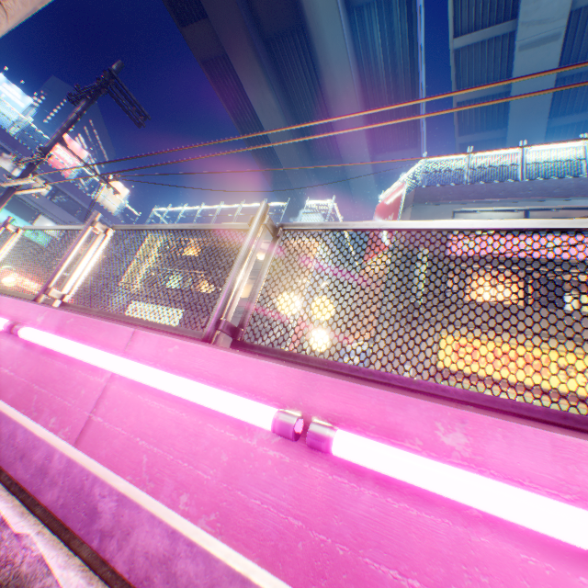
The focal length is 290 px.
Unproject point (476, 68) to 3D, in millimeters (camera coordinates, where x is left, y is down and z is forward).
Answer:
(-12145, -15020, 19578)

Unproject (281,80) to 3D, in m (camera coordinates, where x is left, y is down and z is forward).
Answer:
(1.06, -18.29, 25.17)

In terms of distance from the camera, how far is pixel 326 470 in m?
1.13

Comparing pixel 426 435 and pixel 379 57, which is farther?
pixel 379 57

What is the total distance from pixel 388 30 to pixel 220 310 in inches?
1045

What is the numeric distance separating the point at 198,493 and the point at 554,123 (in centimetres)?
2973

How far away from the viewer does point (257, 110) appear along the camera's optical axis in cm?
2662

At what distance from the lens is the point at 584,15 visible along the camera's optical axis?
52.3ft

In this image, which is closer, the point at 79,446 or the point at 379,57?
the point at 79,446

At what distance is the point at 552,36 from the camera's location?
52.1ft

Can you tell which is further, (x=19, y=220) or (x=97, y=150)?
(x=97, y=150)

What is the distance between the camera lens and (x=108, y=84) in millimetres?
9422

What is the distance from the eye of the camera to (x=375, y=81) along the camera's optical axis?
23.1 m

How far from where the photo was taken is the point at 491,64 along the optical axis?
19.0 meters

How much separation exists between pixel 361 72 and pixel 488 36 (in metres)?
8.41

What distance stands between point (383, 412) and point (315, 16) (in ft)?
85.0

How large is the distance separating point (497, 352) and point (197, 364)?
463 inches

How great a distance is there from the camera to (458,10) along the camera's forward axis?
56.9ft

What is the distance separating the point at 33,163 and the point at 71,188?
94.2 ft

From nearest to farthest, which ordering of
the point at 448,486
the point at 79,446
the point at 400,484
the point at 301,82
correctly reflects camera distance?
the point at 448,486 < the point at 400,484 < the point at 79,446 < the point at 301,82

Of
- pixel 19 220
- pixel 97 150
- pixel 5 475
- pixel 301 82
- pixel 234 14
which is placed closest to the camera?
pixel 5 475

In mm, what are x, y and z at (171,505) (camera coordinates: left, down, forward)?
(539, 931, 1292)

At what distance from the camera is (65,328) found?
222 centimetres
